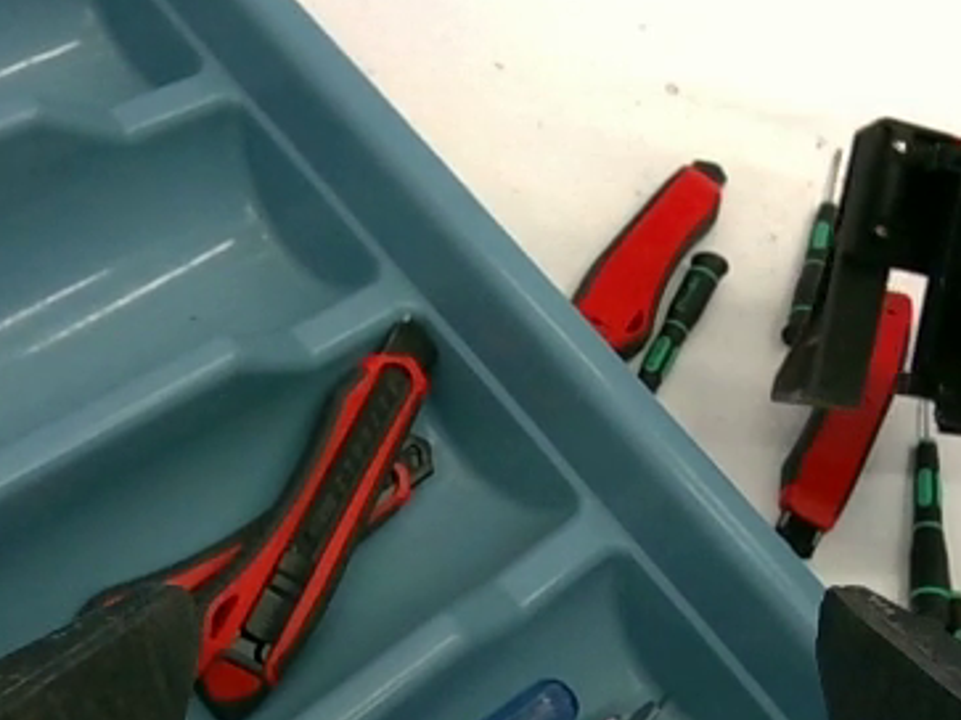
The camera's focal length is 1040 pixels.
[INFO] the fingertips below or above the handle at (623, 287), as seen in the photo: below
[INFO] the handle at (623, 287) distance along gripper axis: 29 cm
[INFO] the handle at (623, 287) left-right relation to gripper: right
